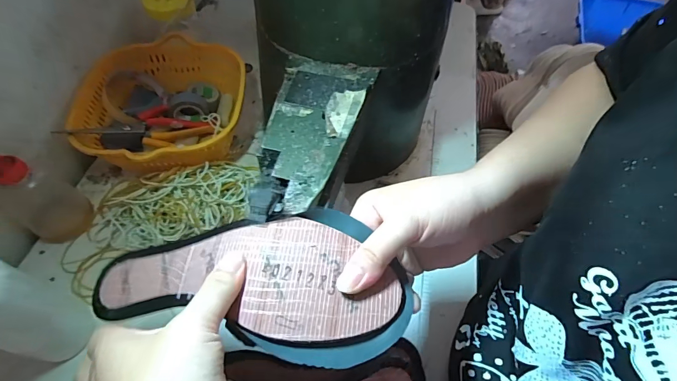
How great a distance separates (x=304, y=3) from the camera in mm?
321

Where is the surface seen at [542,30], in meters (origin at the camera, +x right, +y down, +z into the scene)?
(1.000, -0.787, 1.828)

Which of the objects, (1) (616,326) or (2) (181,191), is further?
(2) (181,191)

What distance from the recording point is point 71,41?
0.46m

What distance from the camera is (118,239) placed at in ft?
1.44

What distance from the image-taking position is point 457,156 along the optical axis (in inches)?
21.35

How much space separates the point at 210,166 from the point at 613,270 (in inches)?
16.26

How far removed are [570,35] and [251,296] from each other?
2124 millimetres

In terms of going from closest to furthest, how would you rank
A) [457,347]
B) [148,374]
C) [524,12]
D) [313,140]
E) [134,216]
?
1. [148,374]
2. [313,140]
3. [457,347]
4. [134,216]
5. [524,12]

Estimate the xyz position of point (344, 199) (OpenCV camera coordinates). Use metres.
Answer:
(0.008, 0.012, 0.487)

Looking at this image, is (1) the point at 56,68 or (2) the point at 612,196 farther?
(1) the point at 56,68

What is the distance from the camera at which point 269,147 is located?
1.000 ft

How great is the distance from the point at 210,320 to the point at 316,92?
0.719 ft

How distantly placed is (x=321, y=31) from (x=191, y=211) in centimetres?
25.5

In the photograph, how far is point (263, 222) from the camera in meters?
0.26

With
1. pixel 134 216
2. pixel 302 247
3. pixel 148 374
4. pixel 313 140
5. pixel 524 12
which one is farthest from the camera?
pixel 524 12

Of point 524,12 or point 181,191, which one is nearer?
point 181,191

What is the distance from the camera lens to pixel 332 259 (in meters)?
0.24

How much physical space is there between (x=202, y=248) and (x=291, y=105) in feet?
0.47

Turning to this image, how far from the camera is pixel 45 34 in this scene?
0.43 meters

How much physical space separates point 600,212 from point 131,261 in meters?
0.31

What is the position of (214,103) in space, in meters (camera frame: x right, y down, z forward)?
(-0.182, -0.128, 0.546)

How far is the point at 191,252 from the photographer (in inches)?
10.39
